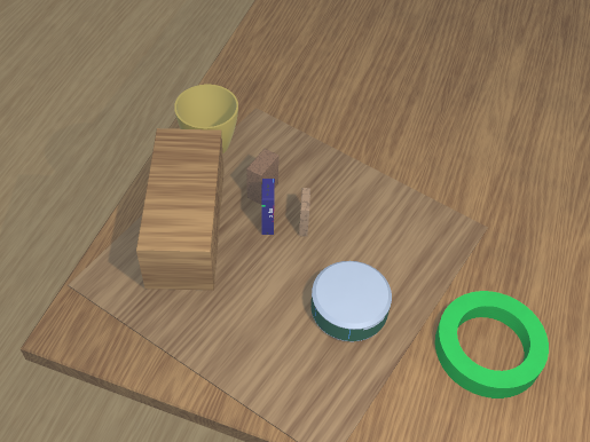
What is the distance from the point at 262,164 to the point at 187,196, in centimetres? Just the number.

11

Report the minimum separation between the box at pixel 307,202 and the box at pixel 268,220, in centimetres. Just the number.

3

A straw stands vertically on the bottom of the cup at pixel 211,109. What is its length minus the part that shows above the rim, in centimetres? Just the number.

6

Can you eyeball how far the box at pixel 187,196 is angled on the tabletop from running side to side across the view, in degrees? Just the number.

90

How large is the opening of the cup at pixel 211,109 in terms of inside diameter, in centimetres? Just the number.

7

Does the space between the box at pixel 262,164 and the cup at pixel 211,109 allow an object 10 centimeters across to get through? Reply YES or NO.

NO

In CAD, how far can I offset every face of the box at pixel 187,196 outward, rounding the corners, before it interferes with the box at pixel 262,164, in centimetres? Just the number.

3

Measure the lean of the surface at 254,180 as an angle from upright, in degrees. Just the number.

0

